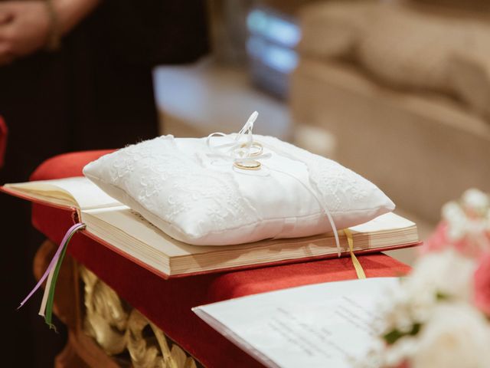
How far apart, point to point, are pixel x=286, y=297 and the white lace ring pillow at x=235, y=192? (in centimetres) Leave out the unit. 9
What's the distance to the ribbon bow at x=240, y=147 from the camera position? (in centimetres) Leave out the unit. 93
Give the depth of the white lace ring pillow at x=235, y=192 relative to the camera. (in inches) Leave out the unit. 34
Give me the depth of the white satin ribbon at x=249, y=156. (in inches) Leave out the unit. 36
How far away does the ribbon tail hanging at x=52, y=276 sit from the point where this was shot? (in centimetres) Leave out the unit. 94
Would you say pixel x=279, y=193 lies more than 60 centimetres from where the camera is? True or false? True
